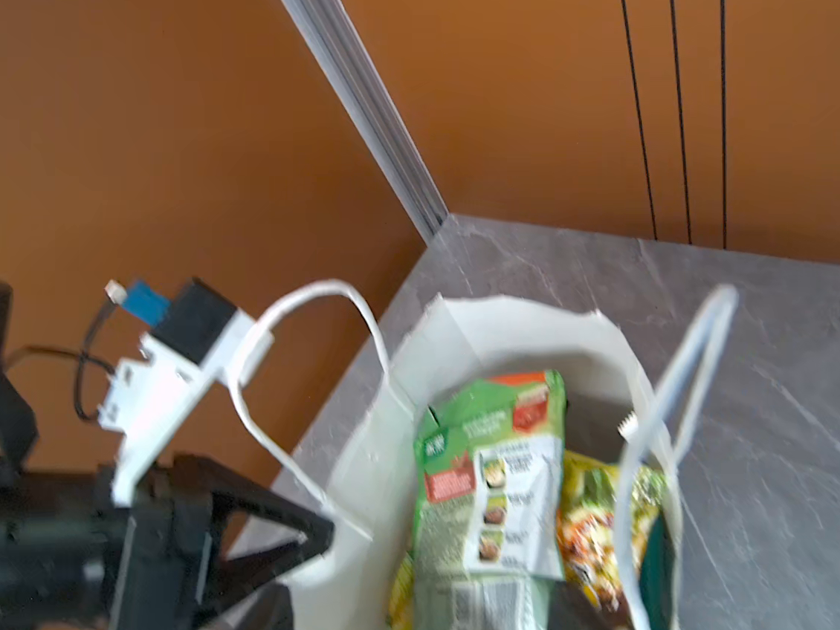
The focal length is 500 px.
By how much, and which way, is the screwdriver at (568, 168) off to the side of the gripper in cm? I don't see a screwdriver.
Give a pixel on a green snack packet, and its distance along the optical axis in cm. (488, 508), 26.6 cm
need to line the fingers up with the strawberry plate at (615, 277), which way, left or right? I can't spot any strawberry plate.
